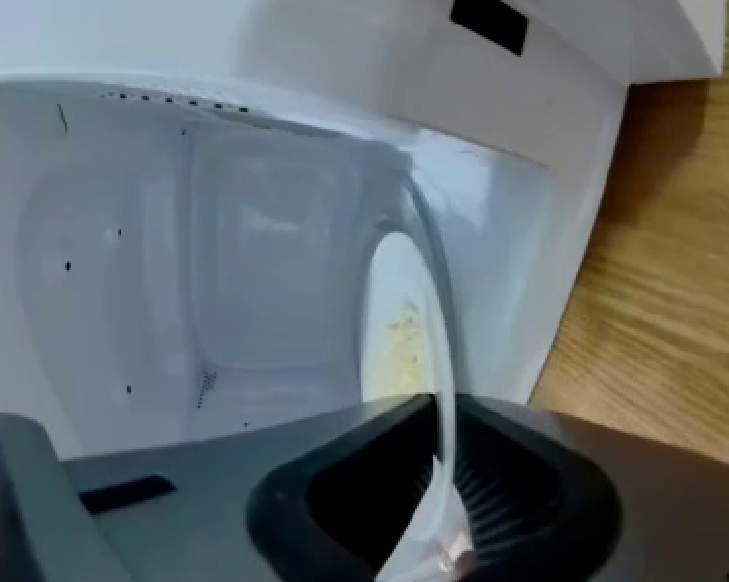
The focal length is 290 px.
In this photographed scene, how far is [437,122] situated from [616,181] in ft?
0.31

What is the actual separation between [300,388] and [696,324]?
36.1cm

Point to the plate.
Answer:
[400, 320]

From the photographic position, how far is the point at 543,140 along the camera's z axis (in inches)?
2.82

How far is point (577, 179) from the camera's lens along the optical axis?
8.1cm

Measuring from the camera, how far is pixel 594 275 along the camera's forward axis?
10.6 cm

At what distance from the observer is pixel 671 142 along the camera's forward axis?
6.5 cm

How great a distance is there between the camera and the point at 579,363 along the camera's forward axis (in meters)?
0.12

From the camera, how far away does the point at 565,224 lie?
88 millimetres

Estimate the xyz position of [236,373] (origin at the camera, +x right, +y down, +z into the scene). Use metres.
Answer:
(-0.160, 0.101, 0.368)

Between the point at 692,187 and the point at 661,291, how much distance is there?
0.04 metres

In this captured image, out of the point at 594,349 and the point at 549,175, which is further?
the point at 594,349

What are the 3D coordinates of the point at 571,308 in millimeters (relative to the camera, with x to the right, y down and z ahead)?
(98, 11, 120)

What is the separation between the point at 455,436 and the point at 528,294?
5.8 centimetres

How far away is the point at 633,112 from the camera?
7.7 cm

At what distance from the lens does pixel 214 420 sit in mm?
316

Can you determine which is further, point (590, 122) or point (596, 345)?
point (596, 345)
